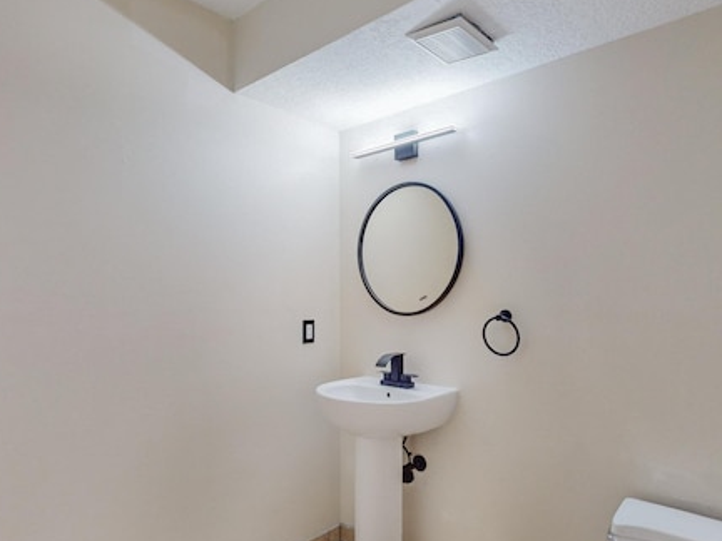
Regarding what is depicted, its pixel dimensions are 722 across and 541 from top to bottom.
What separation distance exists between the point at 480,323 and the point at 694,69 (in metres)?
1.16

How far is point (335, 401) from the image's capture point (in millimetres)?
1892

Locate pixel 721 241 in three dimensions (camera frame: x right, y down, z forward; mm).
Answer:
(1116, -92, 1282)

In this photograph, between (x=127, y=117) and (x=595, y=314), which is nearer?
(x=595, y=314)

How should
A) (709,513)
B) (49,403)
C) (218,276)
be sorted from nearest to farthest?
(709,513)
(49,403)
(218,276)

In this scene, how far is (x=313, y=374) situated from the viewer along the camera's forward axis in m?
2.43

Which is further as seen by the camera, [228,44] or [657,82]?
[228,44]

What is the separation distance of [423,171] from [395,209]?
0.23m

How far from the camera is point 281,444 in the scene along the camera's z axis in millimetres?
2277

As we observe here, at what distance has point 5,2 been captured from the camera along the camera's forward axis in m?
1.68

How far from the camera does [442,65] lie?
182 centimetres

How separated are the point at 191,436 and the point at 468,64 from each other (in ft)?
6.14

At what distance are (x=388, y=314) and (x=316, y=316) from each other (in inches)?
16.0

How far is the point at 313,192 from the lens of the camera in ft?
8.12

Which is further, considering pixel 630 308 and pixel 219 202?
pixel 219 202

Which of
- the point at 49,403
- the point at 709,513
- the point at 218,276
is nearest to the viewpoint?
the point at 709,513

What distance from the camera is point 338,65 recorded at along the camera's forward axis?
1898 mm

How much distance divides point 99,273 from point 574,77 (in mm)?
1864

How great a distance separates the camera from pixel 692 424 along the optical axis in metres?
1.31

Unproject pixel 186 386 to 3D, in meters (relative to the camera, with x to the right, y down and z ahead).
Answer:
(-0.70, 0.48, 2.00)

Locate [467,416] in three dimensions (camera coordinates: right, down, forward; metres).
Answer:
(0.46, 0.63, 1.91)

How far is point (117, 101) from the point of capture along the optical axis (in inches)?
73.8

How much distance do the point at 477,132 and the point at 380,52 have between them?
1.66 feet
